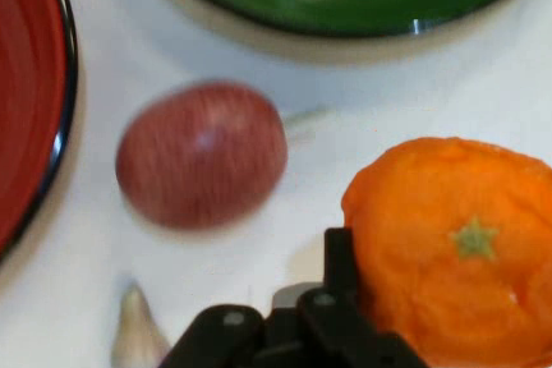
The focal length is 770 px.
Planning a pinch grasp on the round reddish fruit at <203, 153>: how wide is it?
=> 6.5 centimeters
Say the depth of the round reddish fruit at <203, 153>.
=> 28.2 centimeters
